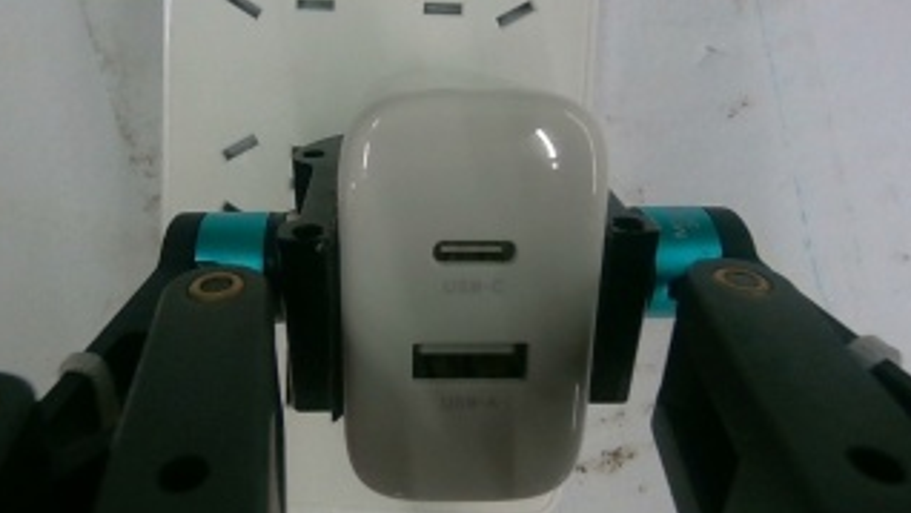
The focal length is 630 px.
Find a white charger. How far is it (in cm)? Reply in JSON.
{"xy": [471, 293], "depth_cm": 7.9}
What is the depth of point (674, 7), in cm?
14.9
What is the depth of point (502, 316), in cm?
8.0
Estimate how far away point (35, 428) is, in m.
0.054
